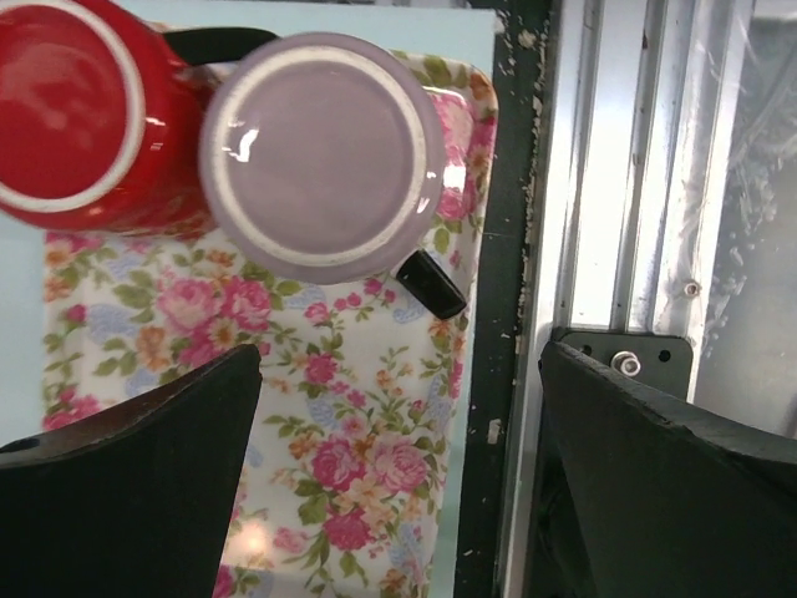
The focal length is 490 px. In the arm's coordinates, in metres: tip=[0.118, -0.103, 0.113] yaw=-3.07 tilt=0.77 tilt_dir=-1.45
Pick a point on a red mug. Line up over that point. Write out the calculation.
Red mug: at (106, 96)
Going straight down, the gripper lands at: (414, 311)
Error right in the image ≈ -0.095 m
Error up in the image ≈ 0.083 m
Image right, in the arm's axes = (cos(yaw), sin(yaw)) = (cos(-3.07), sin(-3.07)) = (-0.997, -0.072)
Image up, in the arm's axes = (-sin(yaw), cos(yaw)) = (0.072, -0.997)
Move = error right × image right + error up × image up = -0.095 × (-0.997, -0.072) + 0.083 × (0.072, -0.997) = (0.101, -0.076) m
Target = tip + move = (0.118, -0.103) + (0.101, -0.076) = (0.219, -0.179) m
Distance to move = √(0.101² + (-0.076)²) = 0.126 m
Lined up before the move (within 0.02 m)? 0.126 ≥ 0.02, so no
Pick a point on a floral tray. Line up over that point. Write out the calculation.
Floral tray: at (339, 501)
Going straight down, the gripper lands at: (414, 311)
Error right in the image ≈ -0.042 m
Error up in the image ≈ -0.105 m
Image right, in the arm's axes = (cos(yaw), sin(yaw)) = (cos(-3.07), sin(-3.07)) = (-0.997, -0.072)
Image up, in the arm's axes = (-sin(yaw), cos(yaw)) = (0.072, -0.997)
Move = error right × image right + error up × image up = -0.042 × (-0.997, -0.072) + (-0.105) × (0.072, -0.997) = (0.034, 0.108) m
Target = tip + move = (0.118, -0.103) + (0.034, 0.108) = (0.152, 0.005) m
Distance to move = √(0.034² + 0.108²) = 0.113 m
Lined up before the move (within 0.02 m)? 0.113 ≥ 0.02, so no
